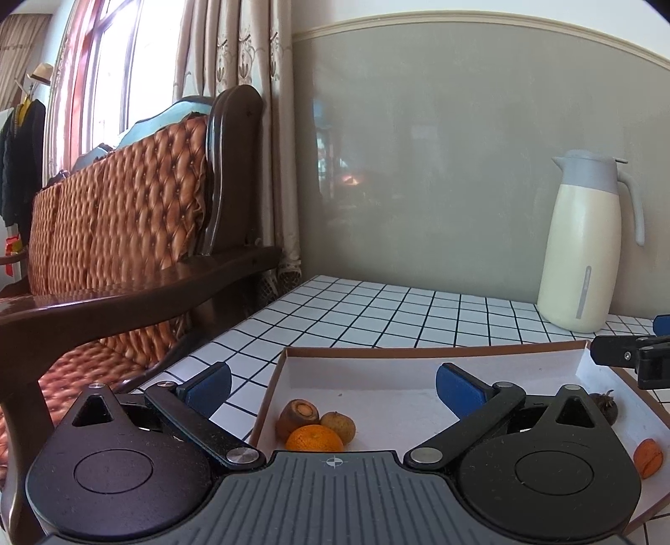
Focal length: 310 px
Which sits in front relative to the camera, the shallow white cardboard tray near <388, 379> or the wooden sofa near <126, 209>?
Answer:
the shallow white cardboard tray
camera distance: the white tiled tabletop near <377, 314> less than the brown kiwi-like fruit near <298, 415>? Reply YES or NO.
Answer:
NO
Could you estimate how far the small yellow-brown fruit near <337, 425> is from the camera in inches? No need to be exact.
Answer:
8 inches
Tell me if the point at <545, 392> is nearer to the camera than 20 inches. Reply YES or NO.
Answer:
YES
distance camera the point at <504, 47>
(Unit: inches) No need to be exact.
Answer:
15 inches
